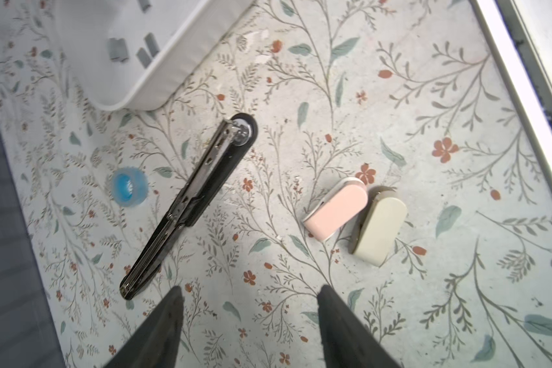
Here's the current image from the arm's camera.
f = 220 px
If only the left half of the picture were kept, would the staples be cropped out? no
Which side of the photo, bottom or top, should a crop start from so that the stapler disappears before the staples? bottom
